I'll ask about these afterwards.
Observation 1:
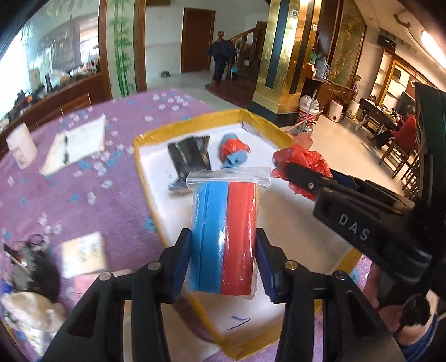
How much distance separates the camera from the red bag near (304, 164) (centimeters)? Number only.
14.5

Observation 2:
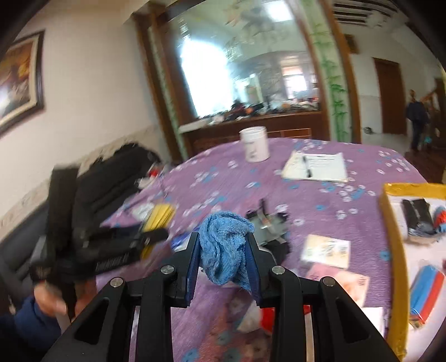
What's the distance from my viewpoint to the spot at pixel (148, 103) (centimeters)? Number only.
162.3

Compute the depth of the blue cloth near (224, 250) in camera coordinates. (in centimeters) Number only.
10.7

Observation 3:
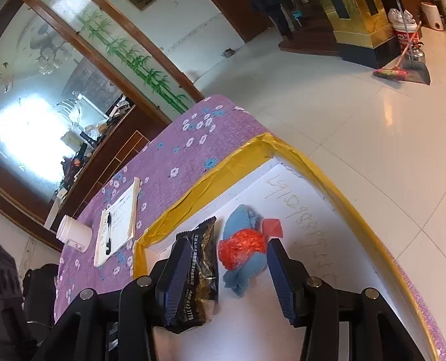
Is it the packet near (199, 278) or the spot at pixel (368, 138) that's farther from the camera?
spot at pixel (368, 138)

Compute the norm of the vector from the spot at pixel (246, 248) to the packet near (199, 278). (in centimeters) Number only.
6.1

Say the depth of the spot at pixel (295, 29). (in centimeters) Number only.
219.6

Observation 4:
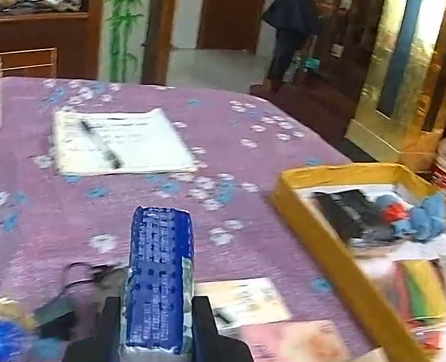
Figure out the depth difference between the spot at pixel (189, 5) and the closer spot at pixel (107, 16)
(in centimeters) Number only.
335.8

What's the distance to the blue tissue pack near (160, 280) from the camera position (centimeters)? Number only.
11.3

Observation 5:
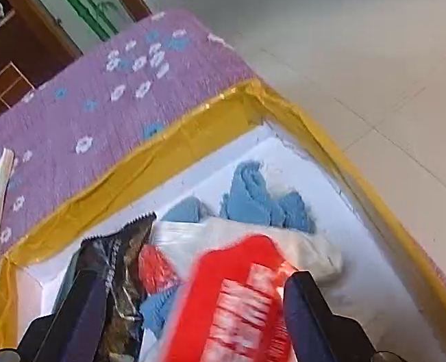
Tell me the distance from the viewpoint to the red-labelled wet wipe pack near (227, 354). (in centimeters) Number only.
12.4

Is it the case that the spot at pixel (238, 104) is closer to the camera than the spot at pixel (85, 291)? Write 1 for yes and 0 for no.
0

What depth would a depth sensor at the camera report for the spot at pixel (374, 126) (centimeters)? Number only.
128.4

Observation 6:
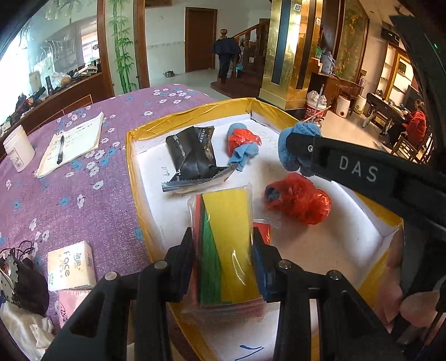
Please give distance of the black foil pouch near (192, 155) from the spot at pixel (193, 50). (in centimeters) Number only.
501.6

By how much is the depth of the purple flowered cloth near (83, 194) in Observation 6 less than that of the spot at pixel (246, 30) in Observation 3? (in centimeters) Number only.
346.2

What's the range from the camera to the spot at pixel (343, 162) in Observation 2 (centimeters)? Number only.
38.2

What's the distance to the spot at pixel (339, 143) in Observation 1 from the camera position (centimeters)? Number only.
208.2

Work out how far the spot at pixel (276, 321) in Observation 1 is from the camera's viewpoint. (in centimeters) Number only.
12.6

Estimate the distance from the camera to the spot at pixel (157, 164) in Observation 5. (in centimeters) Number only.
27.3

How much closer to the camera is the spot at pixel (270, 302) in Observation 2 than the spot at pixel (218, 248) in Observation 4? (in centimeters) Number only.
30.6

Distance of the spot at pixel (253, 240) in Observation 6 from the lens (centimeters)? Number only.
10.3

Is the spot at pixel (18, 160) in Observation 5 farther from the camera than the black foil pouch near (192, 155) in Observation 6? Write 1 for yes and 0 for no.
1

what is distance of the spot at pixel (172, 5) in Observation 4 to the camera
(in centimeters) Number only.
125.6

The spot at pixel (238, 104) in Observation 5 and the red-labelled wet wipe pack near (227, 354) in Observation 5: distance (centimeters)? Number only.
17.1

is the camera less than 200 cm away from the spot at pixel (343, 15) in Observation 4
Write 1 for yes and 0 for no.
0

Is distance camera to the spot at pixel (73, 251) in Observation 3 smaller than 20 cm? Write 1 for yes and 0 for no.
0

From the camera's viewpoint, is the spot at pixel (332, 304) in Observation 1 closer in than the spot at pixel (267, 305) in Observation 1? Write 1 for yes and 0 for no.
1

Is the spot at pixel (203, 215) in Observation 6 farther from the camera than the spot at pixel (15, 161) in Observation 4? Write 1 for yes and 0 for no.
0

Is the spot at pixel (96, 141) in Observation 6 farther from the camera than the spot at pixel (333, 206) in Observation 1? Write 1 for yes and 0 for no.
1

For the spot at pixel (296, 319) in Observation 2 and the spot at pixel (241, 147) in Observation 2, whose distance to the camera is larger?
spot at pixel (241, 147) in Observation 2

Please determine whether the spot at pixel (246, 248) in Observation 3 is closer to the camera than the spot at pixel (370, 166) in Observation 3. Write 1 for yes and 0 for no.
1

